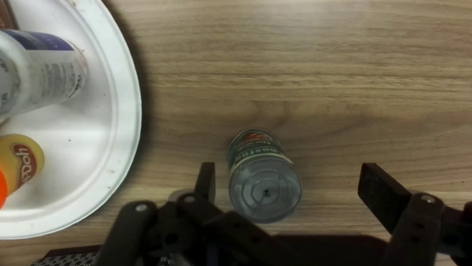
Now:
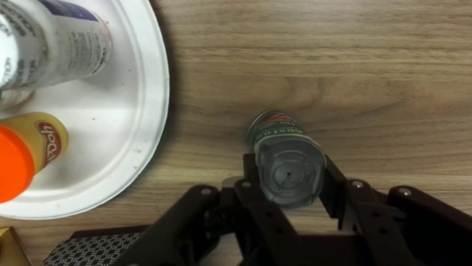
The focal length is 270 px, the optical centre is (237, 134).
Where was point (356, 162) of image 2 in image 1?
[322, 179]
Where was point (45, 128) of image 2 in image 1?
[20, 150]
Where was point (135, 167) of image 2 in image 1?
[108, 187]
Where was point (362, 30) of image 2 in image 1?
[321, 59]
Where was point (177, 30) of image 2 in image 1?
[150, 58]
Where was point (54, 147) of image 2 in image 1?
[28, 168]
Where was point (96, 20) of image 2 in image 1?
[71, 49]
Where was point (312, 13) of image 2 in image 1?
[276, 43]
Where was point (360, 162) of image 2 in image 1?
[326, 179]
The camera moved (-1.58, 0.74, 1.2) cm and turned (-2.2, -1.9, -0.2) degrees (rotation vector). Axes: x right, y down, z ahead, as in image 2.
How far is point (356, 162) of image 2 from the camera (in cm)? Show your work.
Same point in image 1: (322, 179)
Lens distortion: small
With the camera's turn undone = (322, 179) rotated by (2.2, 1.9, 0.2) degrees = (331, 169)
Disparity in x = 331 - 356 = -25 px
Pixels from centre = 331 - 237 = 94 px
Depth = (focal length * move right - pixels from centre * move ahead) / disparity = (270 * (-1.58) - 94 * 1.2) / (-25) = (-426.6 - 112.8) / (-25) = -539.4 / (-25) = 21.6 cm
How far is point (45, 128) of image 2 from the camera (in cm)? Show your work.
Same point in image 1: (20, 150)
Lens distortion: small
With the camera's turn undone = (20, 150) rotated by (2.2, 1.9, 0.2) degrees = (35, 139)
Disparity in y = 139 - 128 = 11 px
Pixels from centre = 139 - 134 = 5 px
Depth = (focal length * move down - pixels from centre * move ahead) / disparity = (270 * 0.74 - 5 * 1.2) / 11 = (199.8 - 6) / 11 = 193.8 / 11 = 17.6 cm
